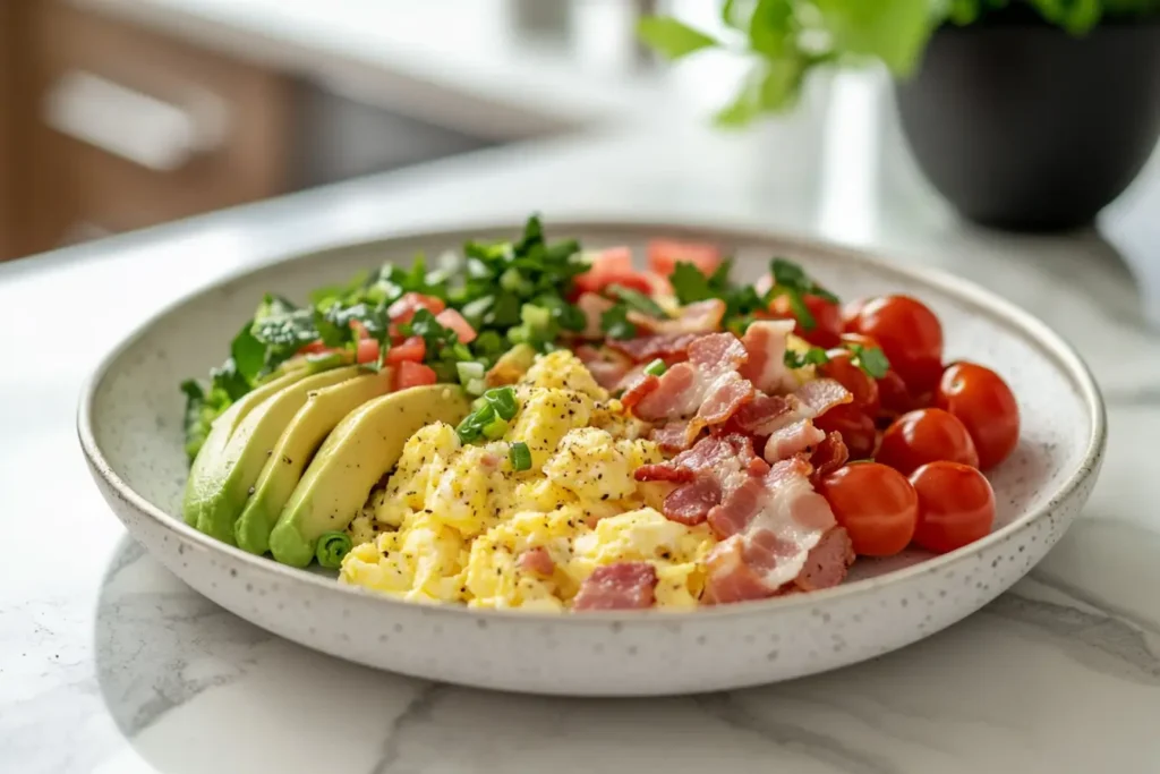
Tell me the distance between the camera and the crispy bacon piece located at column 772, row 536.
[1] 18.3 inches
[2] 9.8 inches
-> 1
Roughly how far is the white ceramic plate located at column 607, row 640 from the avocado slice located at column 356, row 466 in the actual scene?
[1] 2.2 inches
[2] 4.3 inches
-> 2
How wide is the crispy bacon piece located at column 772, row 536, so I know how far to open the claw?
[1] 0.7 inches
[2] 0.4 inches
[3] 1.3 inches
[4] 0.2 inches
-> 3
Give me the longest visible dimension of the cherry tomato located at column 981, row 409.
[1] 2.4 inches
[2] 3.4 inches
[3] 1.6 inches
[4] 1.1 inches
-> 4
